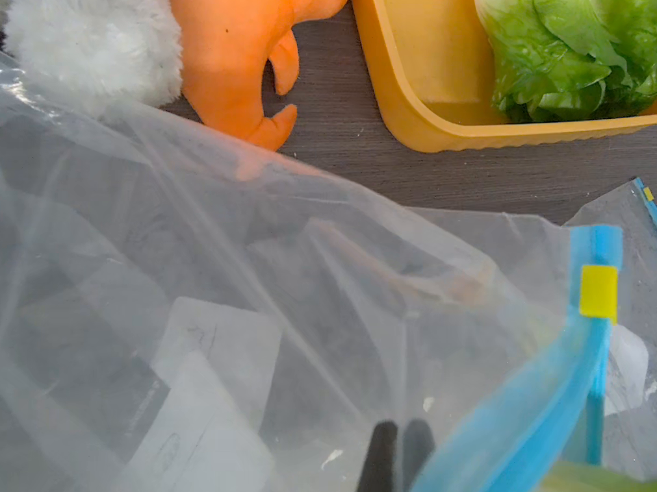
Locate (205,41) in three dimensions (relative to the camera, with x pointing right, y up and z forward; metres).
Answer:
(-0.073, 0.118, 0.270)

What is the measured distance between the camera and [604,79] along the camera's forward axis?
34.1 centimetres

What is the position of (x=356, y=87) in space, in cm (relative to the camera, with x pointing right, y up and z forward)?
(2.6, 12.7, 35.9)

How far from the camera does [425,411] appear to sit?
264mm

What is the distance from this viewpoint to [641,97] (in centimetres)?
37.3

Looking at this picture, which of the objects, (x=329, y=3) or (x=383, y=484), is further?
(x=329, y=3)

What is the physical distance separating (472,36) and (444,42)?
35 millimetres

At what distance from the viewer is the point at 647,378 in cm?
37.1

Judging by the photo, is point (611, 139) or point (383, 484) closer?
point (383, 484)

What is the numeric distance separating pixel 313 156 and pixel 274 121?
1.71 inches

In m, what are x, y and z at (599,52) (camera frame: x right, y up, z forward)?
(0.215, 0.143, 0.305)

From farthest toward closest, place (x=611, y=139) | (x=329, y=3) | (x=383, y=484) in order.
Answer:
(x=611, y=139)
(x=329, y=3)
(x=383, y=484)

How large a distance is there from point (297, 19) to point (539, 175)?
25.9 cm

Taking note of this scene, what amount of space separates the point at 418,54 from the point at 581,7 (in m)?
0.143

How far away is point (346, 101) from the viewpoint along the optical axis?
0.354 metres

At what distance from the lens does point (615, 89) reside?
0.364 m

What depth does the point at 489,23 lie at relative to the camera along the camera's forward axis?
13.70 inches

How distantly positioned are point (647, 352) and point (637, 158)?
204 millimetres

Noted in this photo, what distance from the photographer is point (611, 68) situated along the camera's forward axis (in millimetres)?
314

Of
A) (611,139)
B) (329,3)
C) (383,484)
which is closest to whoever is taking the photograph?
(383,484)

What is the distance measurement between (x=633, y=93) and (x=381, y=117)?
9.70 inches

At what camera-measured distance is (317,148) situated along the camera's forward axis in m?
0.339
